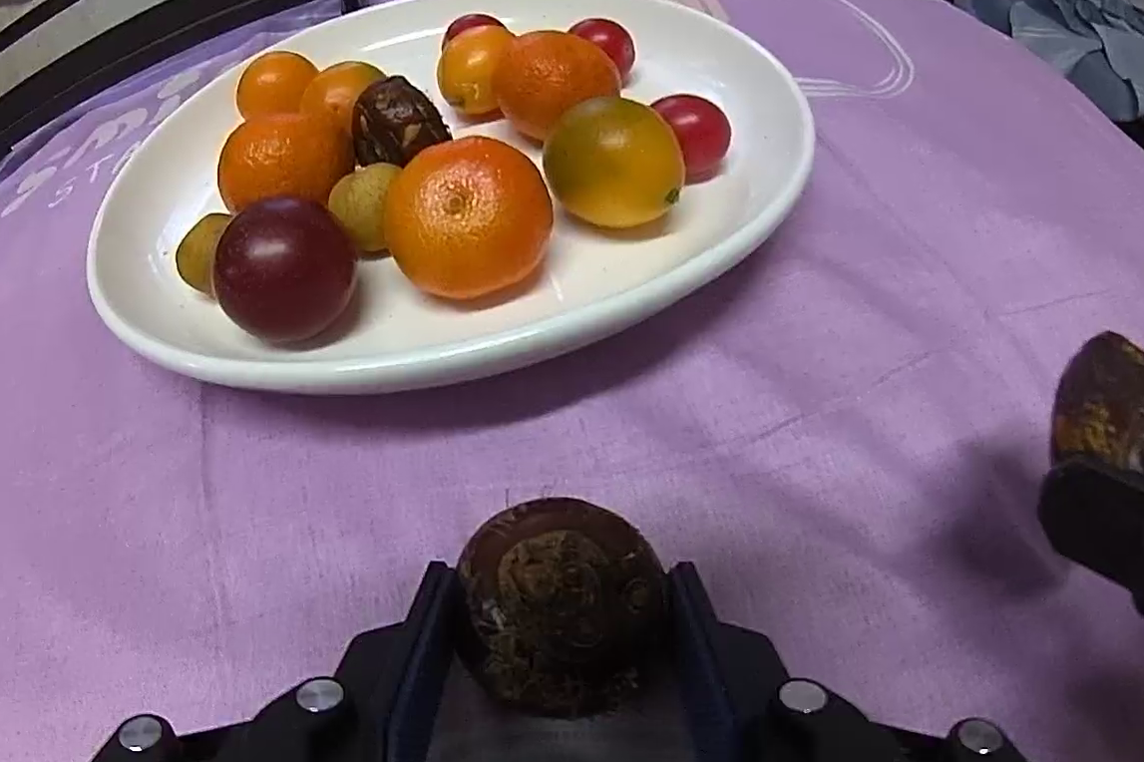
[request] Would you say the dark brown fruit at (565, 585) is wider than 1.7 cm? Write 1 for yes and 0 for no.
[reply] 1
[request] Can you tell how far the dark brown fruit at (565, 585) is from the camera in centimeters? Number only.
[reply] 10.1
